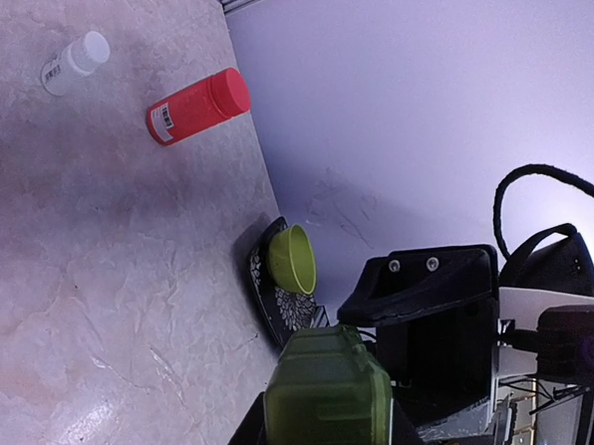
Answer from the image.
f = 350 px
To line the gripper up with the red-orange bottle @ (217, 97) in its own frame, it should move 100 mm left and 66 mm up.
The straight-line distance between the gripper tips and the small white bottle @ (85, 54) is 271 mm.
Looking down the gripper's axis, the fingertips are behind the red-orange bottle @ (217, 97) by 283 mm.
